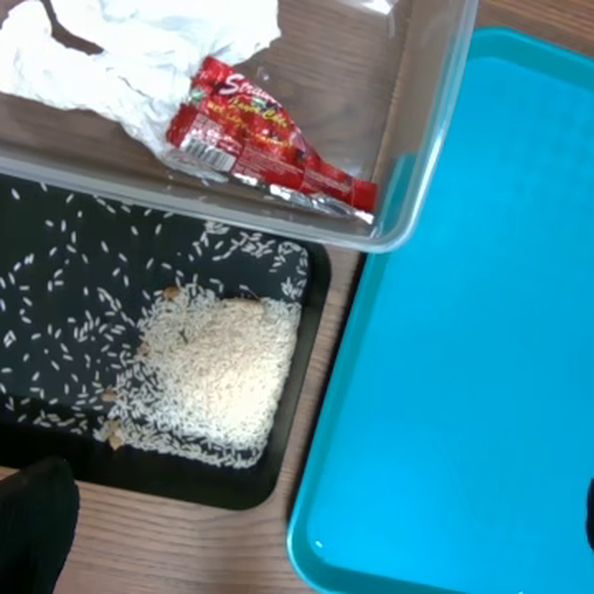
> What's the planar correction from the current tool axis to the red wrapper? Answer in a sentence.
You'd go 6.2 centimetres to the left and 2.2 centimetres up.
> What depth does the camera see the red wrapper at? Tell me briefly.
Estimated at 32.4 centimetres.
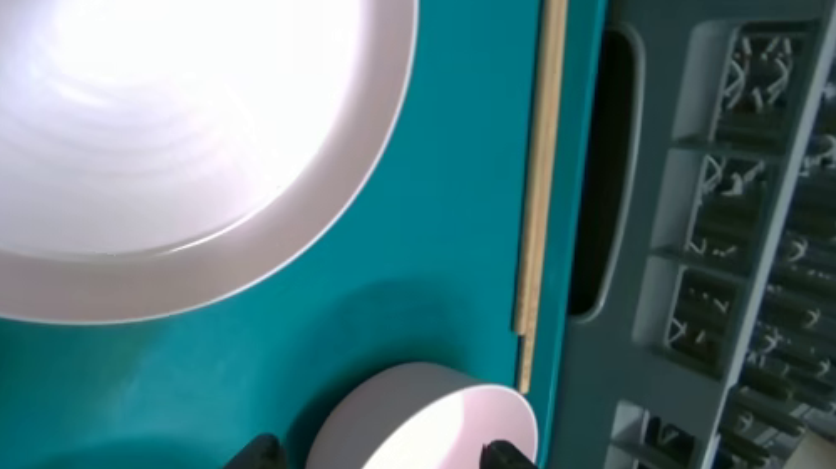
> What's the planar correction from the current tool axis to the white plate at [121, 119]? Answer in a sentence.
You'd go 7.9 centimetres to the left and 4.1 centimetres up.
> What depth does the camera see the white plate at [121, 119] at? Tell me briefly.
Estimated at 16.3 centimetres.
